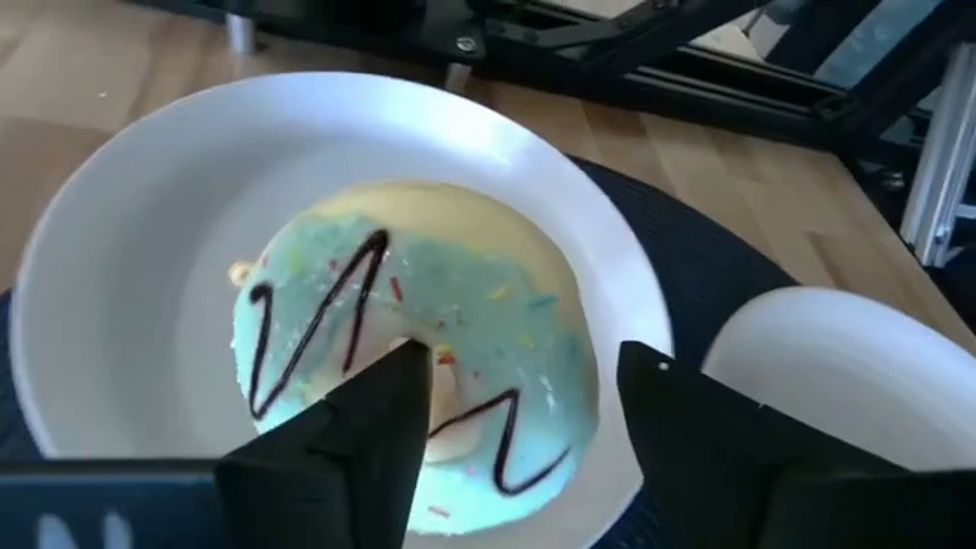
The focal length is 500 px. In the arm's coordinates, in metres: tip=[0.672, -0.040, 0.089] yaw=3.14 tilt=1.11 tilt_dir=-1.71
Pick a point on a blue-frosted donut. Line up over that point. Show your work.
Blue-frosted donut: at (406, 330)
Spot straight below the gripper: (537, 365)
Gap right in the picture ≈ -0.029 m
Gap up in the picture ≈ 0.001 m
Picture right, in the arm's axes = (cos(yaw), sin(yaw)) = (cos(3.14), sin(3.14)) = (-1.000, 0.002)
Picture up, in the arm's axes = (-sin(yaw), cos(yaw)) = (-0.002, -1.000)
Move = gap right · picture right + gap up · picture up = -0.029 · (-1.000, 0.002) + 0.001 · (-0.002, -1.000) = (0.029, -0.001) m
Target = tip + move = (0.672, -0.040) + (0.029, -0.001) = (0.701, -0.041) m
Distance to move = √(0.029² + (-0.001)²) = 0.029 m
Lined up to begin with (within 0.02 m)? 0.029 ≥ 0.02, so no
